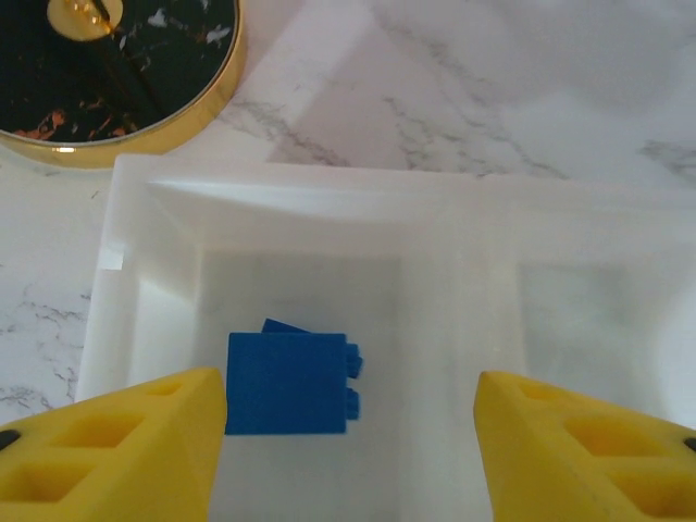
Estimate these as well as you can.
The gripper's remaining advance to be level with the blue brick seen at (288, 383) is 31 mm.
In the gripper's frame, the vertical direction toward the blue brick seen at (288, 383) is down.
